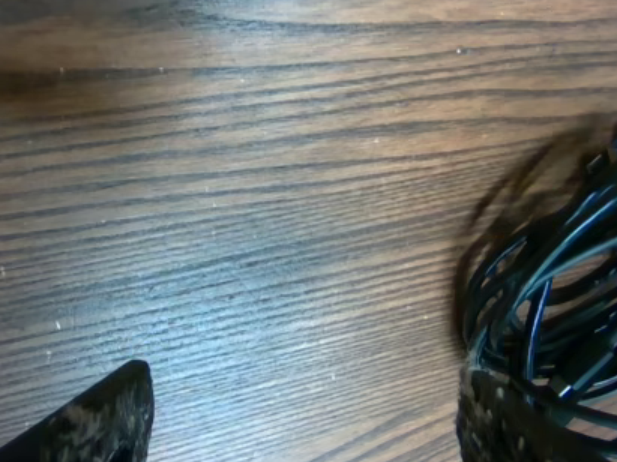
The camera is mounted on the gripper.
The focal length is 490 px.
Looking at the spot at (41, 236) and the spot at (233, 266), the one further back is the spot at (233, 266).
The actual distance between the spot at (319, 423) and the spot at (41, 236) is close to 126 millimetres.
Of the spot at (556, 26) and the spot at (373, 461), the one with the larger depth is the spot at (373, 461).
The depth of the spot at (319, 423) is 198 millimetres.
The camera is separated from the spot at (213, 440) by 185 millimetres.
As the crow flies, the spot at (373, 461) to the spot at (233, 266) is 120 millimetres.
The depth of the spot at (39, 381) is 155 millimetres.
